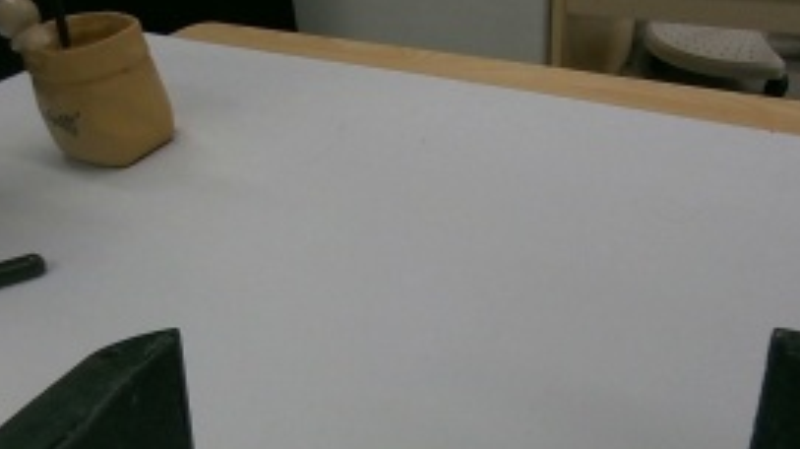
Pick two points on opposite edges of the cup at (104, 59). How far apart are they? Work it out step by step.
Physical size ≈ 7.4 cm
Endpoints: (37, 94), (145, 39)
Size in the image = √((145 - 37)² + (94 - 39)²) = 121 px
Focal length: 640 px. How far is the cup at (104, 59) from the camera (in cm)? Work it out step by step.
Distance = focal length · physical size / size in the image = 640 · 7.4 / 121 = 39.1 cm
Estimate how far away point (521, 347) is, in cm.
26.3
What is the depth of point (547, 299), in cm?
28.3
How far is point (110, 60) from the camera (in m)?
0.382
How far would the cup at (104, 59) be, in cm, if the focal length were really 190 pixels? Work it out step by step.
Distance = focal length · physical size / size in the image = 190 · 7.4 / 121 = 11.6 cm
